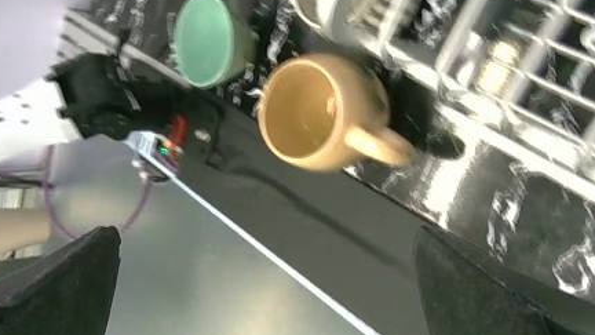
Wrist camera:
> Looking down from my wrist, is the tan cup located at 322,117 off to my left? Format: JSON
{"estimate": false}
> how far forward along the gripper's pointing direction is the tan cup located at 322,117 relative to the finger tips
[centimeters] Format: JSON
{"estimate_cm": 26.8}
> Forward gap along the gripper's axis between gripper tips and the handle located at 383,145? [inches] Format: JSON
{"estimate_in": 7.6}
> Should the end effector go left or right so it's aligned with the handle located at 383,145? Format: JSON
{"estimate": "right"}
